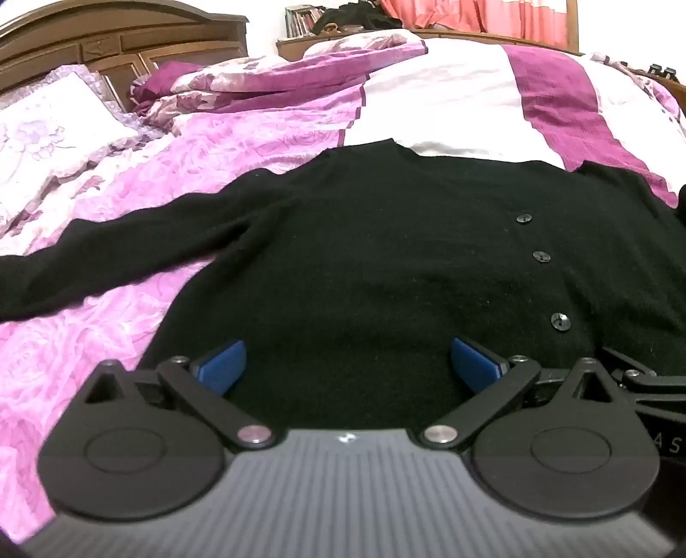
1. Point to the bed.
450,95
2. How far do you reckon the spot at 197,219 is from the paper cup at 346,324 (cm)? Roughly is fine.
not found
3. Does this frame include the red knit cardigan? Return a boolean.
false
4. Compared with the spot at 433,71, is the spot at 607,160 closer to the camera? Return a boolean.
true
